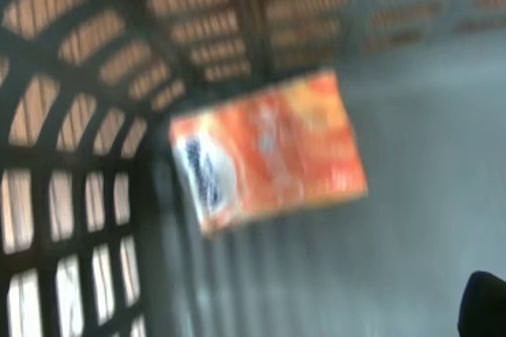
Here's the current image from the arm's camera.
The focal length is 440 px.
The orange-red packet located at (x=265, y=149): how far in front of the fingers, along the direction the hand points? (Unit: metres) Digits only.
0.093

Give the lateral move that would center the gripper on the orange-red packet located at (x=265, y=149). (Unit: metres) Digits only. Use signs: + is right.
0.019

